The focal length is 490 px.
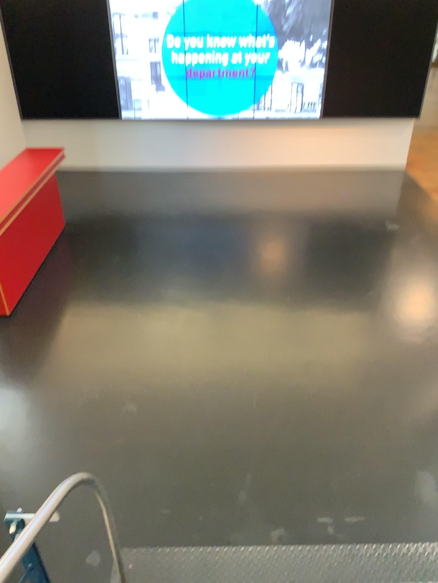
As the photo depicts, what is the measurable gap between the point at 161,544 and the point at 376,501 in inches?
52.5

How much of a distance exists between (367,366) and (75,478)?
9.60 feet

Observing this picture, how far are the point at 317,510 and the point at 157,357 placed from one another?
1813 mm

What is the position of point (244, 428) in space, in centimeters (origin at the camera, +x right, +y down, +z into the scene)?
(19, 103, 350)

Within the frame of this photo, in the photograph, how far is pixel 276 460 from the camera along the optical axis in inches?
128

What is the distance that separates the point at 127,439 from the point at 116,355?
94 cm

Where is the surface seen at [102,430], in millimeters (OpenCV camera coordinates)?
(-824, 1038, 3463)

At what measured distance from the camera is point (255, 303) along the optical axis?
4.92 m

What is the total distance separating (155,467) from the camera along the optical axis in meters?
3.19

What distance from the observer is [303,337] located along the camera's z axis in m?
4.41

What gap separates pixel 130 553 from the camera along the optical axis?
2541mm

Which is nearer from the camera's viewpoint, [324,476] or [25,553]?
[25,553]

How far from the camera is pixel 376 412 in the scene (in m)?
3.62

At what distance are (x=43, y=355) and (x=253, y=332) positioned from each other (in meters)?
1.86

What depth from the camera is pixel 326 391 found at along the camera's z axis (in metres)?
3.80

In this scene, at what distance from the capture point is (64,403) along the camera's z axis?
145 inches

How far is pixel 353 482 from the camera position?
3109mm

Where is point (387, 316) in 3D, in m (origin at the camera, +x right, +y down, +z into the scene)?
(1.64, 0.30, 4.68)

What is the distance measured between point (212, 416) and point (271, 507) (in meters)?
0.83
